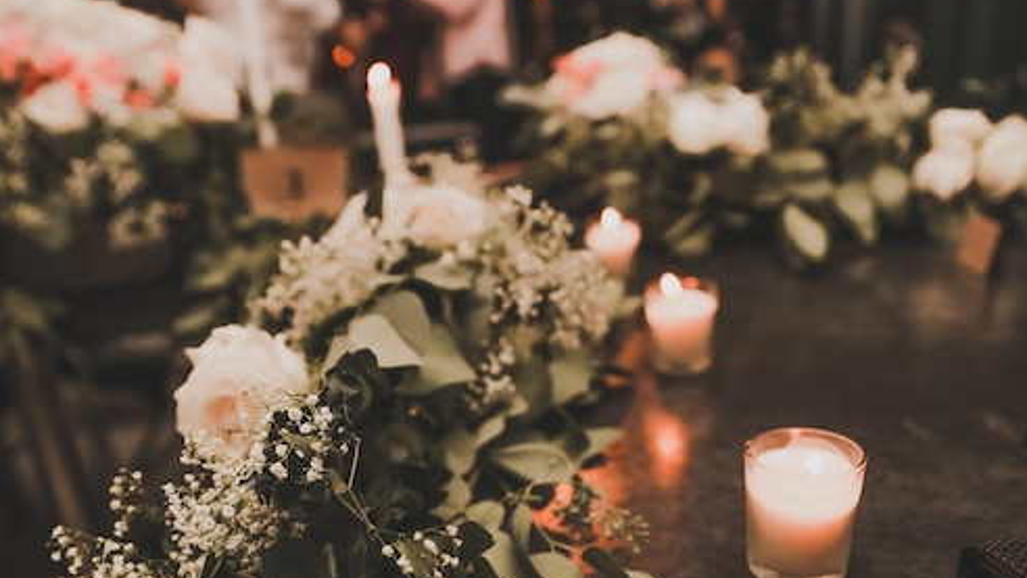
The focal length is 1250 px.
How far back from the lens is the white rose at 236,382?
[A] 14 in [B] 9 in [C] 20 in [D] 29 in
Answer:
[C] 20 in
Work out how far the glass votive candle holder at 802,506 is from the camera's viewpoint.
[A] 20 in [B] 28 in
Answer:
[A] 20 in
